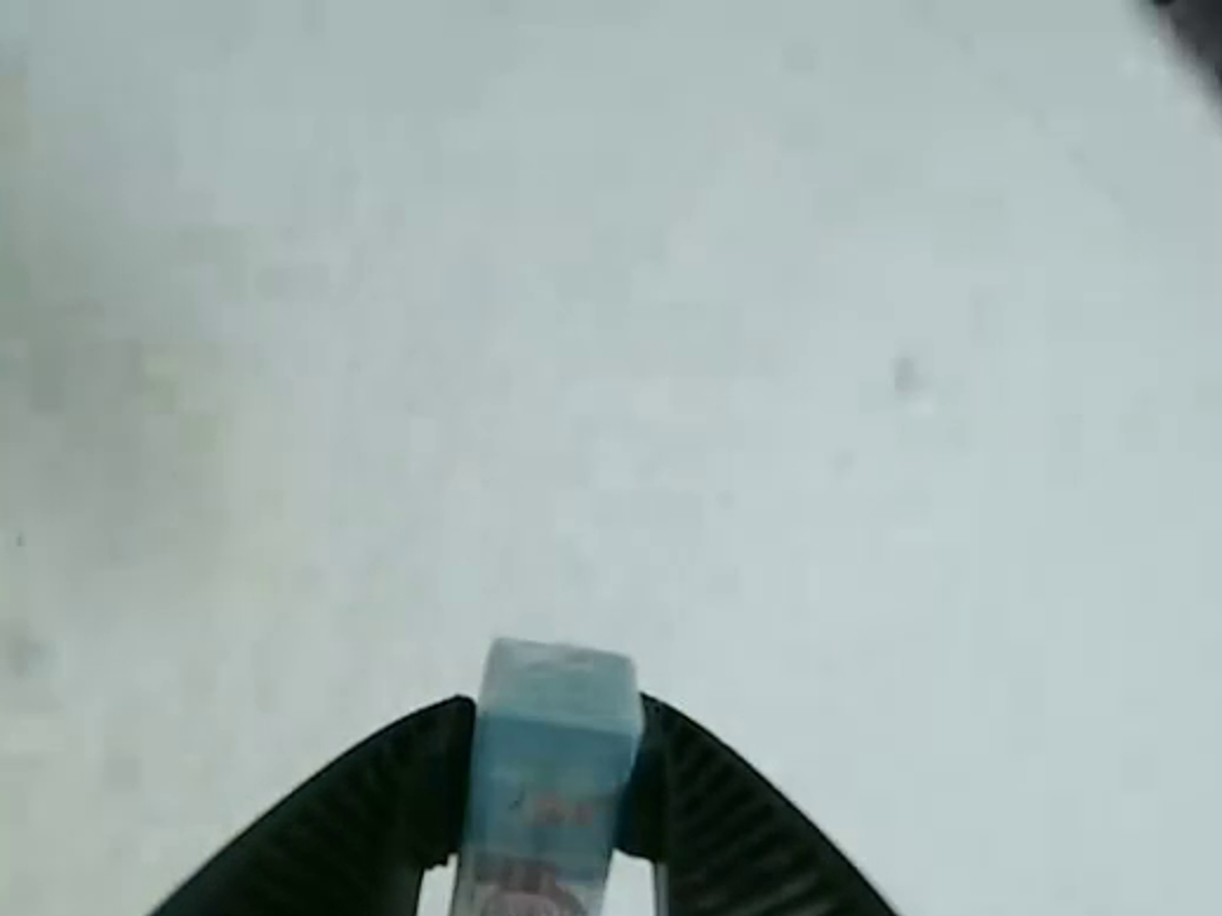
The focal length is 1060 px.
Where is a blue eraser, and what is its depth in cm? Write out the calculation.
Pixel: (552, 780)
Opposite edges: (457, 881), (601, 902)
Apparent size = sqrt((601 - 457)^2 + (902 - 881)^2) = 146 px
Real size ≈ 1.8 cm
Distance = focal length * real size / apparent size = 1060 * 1.8 / 146 = 13.1 cm
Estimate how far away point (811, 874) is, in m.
0.101
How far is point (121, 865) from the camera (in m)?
0.235
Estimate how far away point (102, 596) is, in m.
0.234
